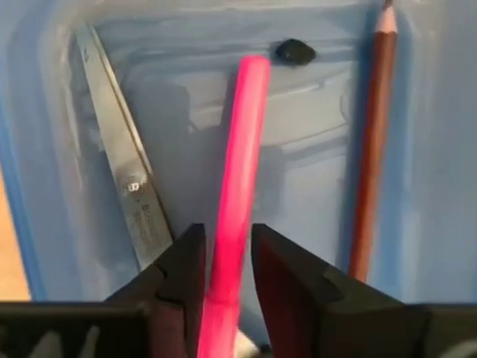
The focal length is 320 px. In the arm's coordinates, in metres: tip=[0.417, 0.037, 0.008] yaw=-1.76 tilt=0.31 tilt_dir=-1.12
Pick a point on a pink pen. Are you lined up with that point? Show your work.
Pink pen: pixel (236, 170)
Where the gripper would land: (228, 234)
Offset right in the image ~ 0.000 m
Offset up in the image ~ 0.022 m
Image right, in the arm's axes = (cos(yaw), sin(yaw)) = (cos(-1.76), sin(-1.76)) = (-0.188, -0.982)
Image up, in the arm's axes = (-sin(yaw), cos(yaw)) = (0.982, -0.188)
Move = offset right * image right + offset up * image up = 0.000 * (-0.188, -0.982) + 0.022 * (0.982, -0.188) = (0.022, -0.004) m
New position = tip + move = (0.417, 0.037) + (0.022, -0.004) = (0.439, 0.033) m
Distance to move = sqrt(0.022**2 + (-0.004)**2) = 0.022 m
Lined up (within 0.02 m)? 0.022 >= 0.02, so no
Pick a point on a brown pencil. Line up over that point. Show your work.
Brown pencil: pixel (370, 149)
Where the gripper would land: (228, 234)
Offset right in the image ~ 0.051 m
Offset up in the image ~ 0.028 m
Image right, in the arm's axes = (cos(yaw), sin(yaw)) = (cos(-1.76), sin(-1.76)) = (-0.188, -0.982)
Image up, in the arm's axes = (-sin(yaw), cos(yaw)) = (0.982, -0.188)
Move = offset right * image right + offset up * image up = 0.051 * (-0.188, -0.982) + 0.028 * (0.982, -0.188) = (0.018, -0.055) m
New position = tip + move = (0.417, 0.037) + (0.018, -0.055) = (0.435, -0.018) m
Distance to move = sqrt(0.018**2 + (-0.055)**2) = 0.058 m
Already lined up (within 0.02 m)? 0.058 >= 0.02, so no
